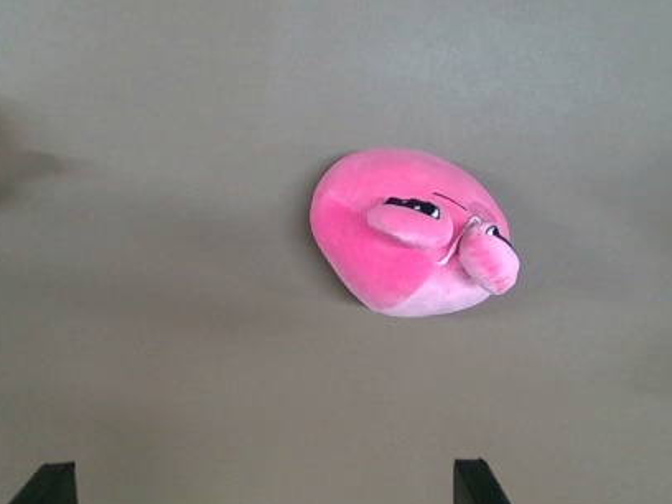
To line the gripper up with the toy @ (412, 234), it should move 9 cm to the right and 3 cm up.
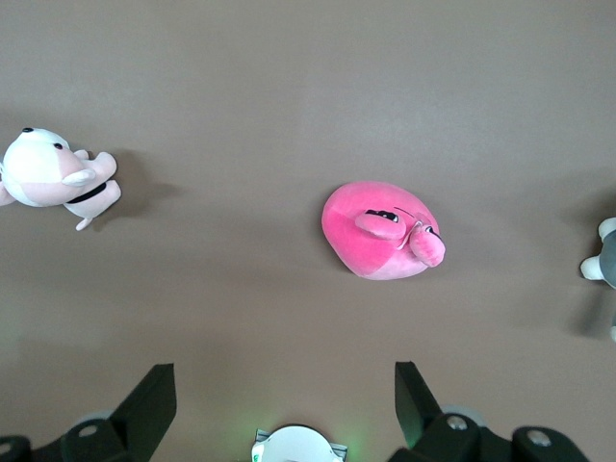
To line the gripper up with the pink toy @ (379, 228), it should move 10 cm to the right and 3 cm up.
